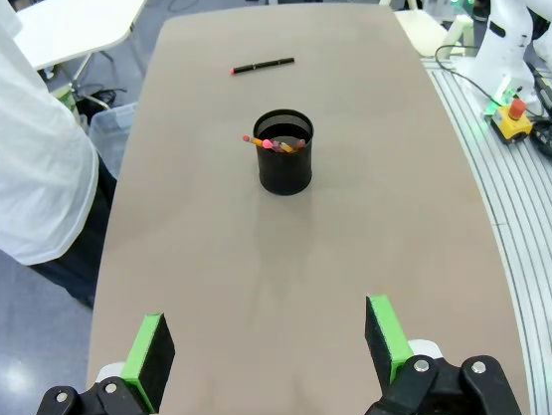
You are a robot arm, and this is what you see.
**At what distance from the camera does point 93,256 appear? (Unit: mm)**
721 mm, roughly.

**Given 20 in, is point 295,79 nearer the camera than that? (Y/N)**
N.

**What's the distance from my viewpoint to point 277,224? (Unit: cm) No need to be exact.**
52 cm, roughly.

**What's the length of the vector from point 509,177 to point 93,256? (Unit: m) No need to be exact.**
Around 0.95 m, point to point.

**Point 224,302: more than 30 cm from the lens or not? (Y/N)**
Y.

